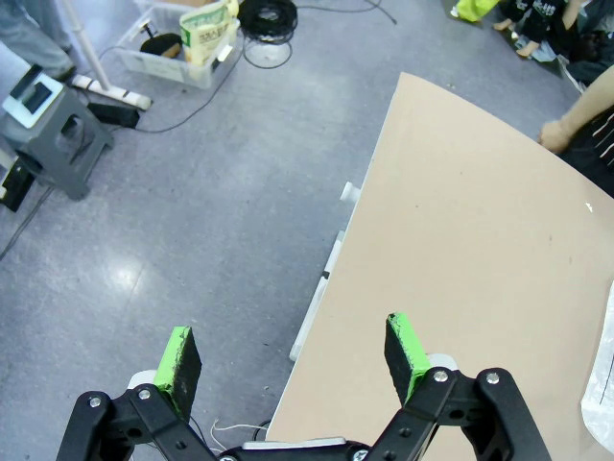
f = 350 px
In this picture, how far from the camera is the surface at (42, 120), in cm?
About 94.2 cm.
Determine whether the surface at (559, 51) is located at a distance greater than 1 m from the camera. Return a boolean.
True
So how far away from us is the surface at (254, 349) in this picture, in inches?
About 49.2 in.
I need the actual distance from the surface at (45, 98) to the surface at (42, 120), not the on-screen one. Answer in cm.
About 9.3 cm.
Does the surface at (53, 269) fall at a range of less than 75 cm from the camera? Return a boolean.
False
